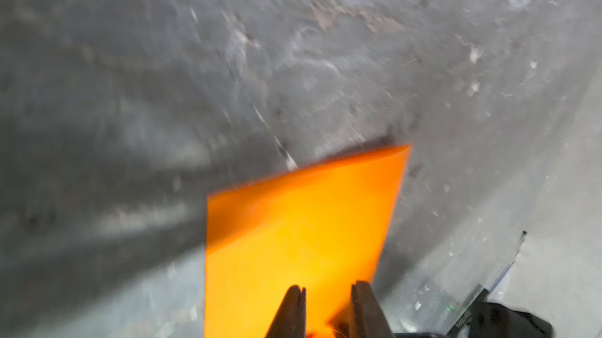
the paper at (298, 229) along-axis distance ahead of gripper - 3 cm
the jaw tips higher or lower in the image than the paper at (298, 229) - lower
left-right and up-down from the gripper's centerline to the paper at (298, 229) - left: 1 cm / up: 0 cm
